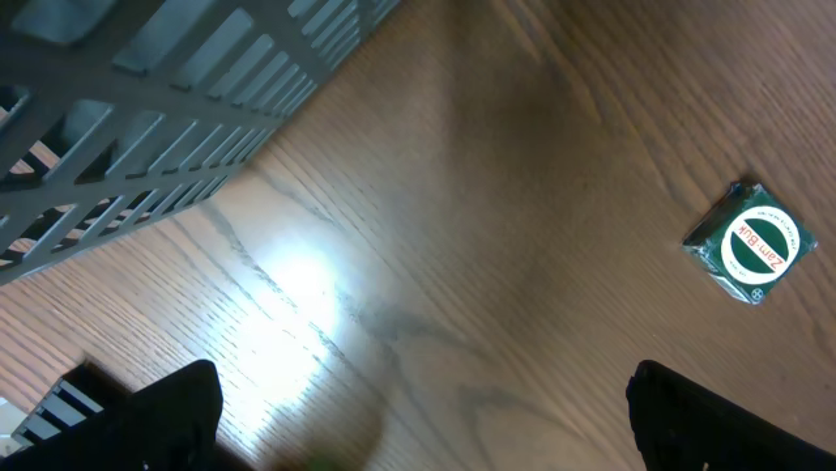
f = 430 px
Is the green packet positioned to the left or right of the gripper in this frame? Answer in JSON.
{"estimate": "right"}
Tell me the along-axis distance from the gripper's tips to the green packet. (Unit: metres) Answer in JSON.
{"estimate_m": 0.199}
